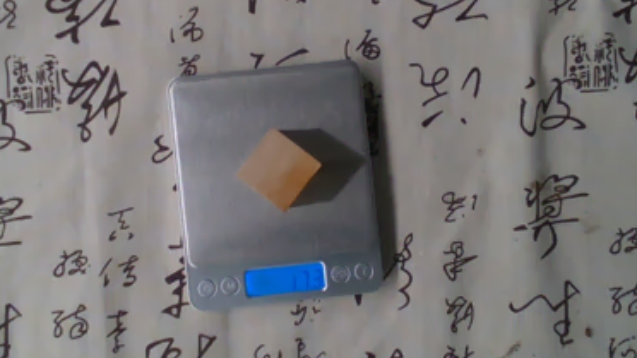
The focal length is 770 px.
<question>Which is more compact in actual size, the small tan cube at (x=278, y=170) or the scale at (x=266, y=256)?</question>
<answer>small tan cube</answer>
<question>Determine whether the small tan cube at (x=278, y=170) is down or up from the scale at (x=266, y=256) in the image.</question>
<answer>up</answer>
